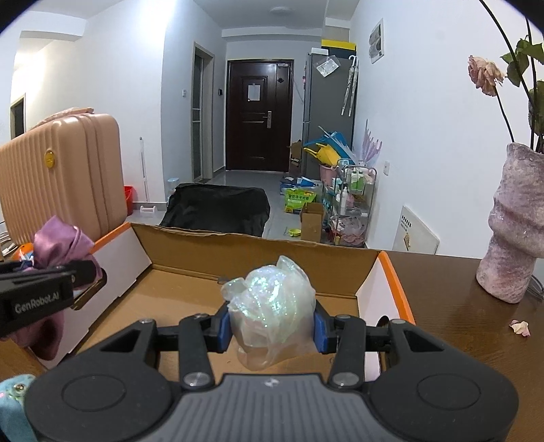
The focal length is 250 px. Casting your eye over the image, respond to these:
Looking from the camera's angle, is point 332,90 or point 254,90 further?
point 254,90

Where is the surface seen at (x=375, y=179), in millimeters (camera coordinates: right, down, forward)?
(761, -489, 1727)

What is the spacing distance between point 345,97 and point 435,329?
9.011ft

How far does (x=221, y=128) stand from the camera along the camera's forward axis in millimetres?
4107

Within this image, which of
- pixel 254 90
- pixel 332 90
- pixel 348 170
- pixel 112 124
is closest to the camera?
pixel 112 124

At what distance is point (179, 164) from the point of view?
9.235 ft

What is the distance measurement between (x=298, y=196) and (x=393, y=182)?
46.86 inches

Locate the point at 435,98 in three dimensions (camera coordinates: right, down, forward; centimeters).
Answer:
(71.5, -64.5, 79.9)

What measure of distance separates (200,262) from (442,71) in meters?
1.165

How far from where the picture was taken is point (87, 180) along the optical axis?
0.990 feet

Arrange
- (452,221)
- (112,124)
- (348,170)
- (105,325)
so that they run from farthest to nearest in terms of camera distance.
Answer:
1. (348,170)
2. (452,221)
3. (112,124)
4. (105,325)

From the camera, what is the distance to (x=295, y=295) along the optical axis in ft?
0.387

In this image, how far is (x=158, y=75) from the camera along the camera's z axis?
6.352 ft

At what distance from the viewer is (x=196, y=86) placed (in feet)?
9.645

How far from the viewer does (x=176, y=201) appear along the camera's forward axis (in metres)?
1.144

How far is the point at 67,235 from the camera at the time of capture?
0.146 meters

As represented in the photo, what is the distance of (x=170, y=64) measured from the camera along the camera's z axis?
2.043 metres

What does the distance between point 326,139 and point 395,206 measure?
1.246 meters

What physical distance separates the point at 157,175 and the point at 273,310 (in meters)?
2.762

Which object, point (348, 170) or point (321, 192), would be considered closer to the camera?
point (348, 170)

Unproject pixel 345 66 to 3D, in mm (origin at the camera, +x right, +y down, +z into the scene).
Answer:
(780, -1931, 2145)

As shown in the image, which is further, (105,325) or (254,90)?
(254,90)

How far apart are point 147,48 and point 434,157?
275.2 cm
